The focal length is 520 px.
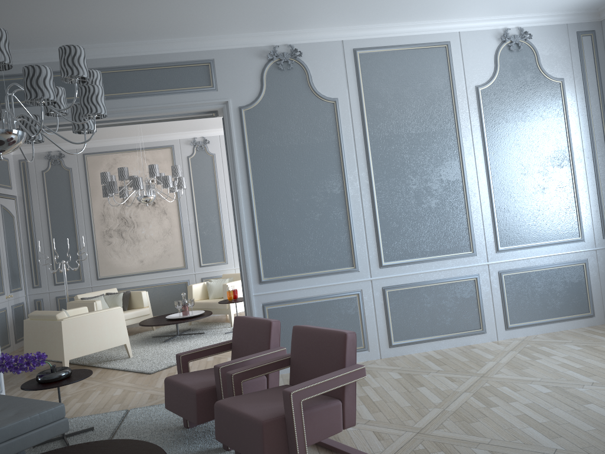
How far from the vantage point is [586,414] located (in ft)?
9.05

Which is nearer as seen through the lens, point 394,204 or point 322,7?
point 322,7

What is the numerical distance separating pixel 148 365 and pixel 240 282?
1992mm

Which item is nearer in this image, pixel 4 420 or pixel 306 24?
pixel 4 420

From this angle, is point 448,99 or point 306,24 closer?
point 306,24

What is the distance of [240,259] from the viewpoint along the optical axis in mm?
4228

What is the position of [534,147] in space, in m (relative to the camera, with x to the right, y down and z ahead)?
(2.02, -0.61, 4.55)

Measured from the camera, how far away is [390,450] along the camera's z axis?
2616 millimetres

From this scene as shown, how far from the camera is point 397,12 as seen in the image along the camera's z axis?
4.13 meters

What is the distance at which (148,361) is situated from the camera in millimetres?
5201

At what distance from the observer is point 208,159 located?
7.80 meters

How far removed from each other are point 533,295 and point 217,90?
10.4 feet

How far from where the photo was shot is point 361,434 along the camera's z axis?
112 inches

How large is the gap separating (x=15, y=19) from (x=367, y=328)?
341 cm

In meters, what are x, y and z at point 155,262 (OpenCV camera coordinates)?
(-2.15, 0.66, 7.66)

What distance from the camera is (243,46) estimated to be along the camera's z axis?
14.0 ft

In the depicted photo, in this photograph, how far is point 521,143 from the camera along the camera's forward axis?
453 cm

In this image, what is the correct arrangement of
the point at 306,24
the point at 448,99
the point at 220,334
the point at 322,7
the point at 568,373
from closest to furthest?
the point at 568,373, the point at 322,7, the point at 306,24, the point at 448,99, the point at 220,334

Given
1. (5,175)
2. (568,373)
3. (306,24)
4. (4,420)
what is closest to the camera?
(4,420)

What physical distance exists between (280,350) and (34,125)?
1.84 m

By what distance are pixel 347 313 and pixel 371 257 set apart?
50 cm

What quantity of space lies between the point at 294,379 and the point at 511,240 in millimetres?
2596

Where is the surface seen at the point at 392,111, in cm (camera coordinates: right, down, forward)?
(75, -89, 440)
